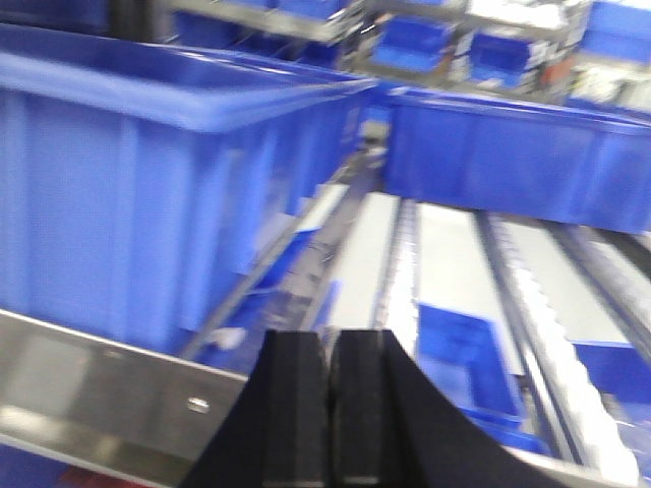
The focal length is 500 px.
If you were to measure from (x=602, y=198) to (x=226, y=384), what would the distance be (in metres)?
0.733

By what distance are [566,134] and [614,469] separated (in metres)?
0.579

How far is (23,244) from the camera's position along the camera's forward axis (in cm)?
31.2

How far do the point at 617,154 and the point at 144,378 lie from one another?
0.756m

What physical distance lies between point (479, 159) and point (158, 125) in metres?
0.640

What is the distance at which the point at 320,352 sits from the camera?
10.2 cm

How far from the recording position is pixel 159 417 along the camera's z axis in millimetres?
313

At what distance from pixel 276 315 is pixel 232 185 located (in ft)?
0.379

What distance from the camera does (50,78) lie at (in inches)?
10.07

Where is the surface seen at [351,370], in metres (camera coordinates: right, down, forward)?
(0.005, 0.027, 0.097)

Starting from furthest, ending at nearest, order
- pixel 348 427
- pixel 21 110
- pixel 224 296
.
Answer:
pixel 224 296, pixel 21 110, pixel 348 427

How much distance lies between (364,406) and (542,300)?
1.765 feet

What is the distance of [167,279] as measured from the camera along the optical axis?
0.987 ft

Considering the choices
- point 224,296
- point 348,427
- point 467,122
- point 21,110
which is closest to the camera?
point 348,427

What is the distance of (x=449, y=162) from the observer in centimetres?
82.3

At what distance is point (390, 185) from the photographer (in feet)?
2.833

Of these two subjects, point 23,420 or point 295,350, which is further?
point 23,420

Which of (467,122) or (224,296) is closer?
(224,296)

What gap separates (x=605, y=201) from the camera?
82.0 cm

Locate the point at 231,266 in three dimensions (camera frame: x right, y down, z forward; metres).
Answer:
(-0.074, 0.031, 0.397)

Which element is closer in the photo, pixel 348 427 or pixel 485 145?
pixel 348 427

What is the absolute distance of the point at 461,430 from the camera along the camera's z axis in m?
0.076

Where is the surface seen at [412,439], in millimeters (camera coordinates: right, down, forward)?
(13, 31, 74)
